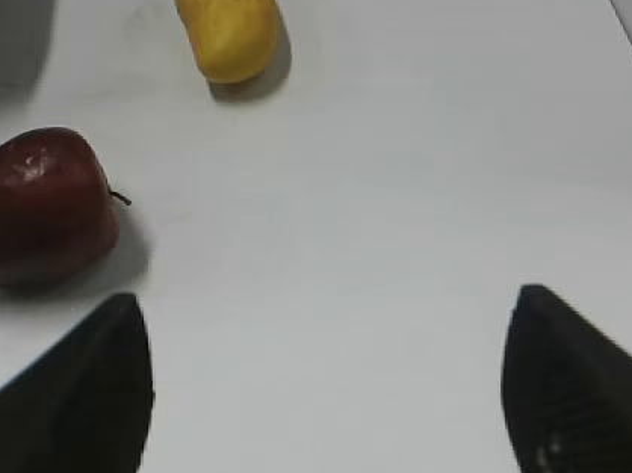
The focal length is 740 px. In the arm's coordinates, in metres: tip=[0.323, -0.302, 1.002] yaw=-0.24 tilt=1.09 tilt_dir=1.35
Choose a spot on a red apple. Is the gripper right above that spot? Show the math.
Red apple: pixel (24, 209)
Where the gripper would land: below the picture
Offset right in the picture ≈ -0.145 m
Offset up in the picture ≈ 0.161 m
Picture right, in the arm's axes = (cos(yaw), sin(yaw)) = (cos(-0.24), sin(-0.24)) = (0.971, -0.238)
Picture up, in the arm's axes = (-sin(yaw), cos(yaw)) = (0.238, 0.971)
Move = offset right × picture right + offset up × picture up = -0.145 × (0.971, -0.238) + 0.161 × (0.238, 0.971) = (-0.102, 0.191) m
New position = tip + move = (0.323, -0.302) + (-0.102, 0.191) = (0.221, -0.111) m
Length of the move = √((-0.102)² + 0.191²) = 0.217 m
Lined up (within 0.02 m)? 0.217 ≥ 0.02, so no
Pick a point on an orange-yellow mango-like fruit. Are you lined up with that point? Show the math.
Orange-yellow mango-like fruit: pixel (224, 8)
Where the gripper would land: below the picture
Offset right in the picture ≈ -0.067 m
Offset up in the picture ≈ 0.328 m
Picture right, in the arm's axes = (cos(yaw), sin(yaw)) = (cos(-0.24), sin(-0.24)) = (0.971, -0.238)
Picture up, in the arm's axes = (-sin(yaw), cos(yaw)) = (0.238, 0.971)
Move = offset right × picture right + offset up × picture up = -0.067 × (0.971, -0.238) + 0.328 × (0.238, 0.971) = (0.013, 0.334) m
New position = tip + move = (0.323, -0.302) + (0.013, 0.334) = (0.336, 0.032) m
Length of the move = √(0.013² + 0.334²) = 0.334 m
Lined up (within 0.02 m)? 0.334 ≥ 0.02, so no
